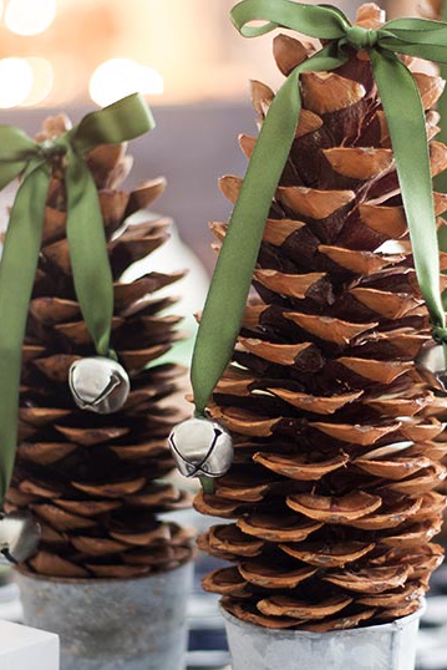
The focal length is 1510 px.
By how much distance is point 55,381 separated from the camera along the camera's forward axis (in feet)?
2.32

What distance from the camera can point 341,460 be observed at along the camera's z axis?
23.9 inches

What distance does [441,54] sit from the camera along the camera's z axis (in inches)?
24.2

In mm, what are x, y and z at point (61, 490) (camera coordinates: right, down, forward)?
(-76, 73, 709)

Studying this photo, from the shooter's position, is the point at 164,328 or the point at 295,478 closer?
the point at 295,478

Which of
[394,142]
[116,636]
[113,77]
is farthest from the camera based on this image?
[113,77]

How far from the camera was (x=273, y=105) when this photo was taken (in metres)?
0.60

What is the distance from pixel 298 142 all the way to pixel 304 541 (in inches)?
6.4

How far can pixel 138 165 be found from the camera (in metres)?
1.95

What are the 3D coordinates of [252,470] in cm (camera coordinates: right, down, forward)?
(1, 6, 63)

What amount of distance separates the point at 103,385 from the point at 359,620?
0.15 meters

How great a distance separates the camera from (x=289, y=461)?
61 centimetres

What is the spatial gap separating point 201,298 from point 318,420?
99 centimetres

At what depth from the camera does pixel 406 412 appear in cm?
62

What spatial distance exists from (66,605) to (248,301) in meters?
0.18

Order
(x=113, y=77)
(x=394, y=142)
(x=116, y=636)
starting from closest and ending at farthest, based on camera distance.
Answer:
1. (x=394, y=142)
2. (x=116, y=636)
3. (x=113, y=77)

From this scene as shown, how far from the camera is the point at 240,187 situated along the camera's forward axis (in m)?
0.62

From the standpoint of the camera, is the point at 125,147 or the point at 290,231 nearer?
the point at 290,231

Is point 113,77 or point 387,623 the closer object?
point 387,623

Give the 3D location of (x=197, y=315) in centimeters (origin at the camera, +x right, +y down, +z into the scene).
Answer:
(-1, -1, 62)

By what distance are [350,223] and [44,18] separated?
10.2 ft

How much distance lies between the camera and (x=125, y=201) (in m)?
0.72

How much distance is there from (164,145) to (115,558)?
4.27ft
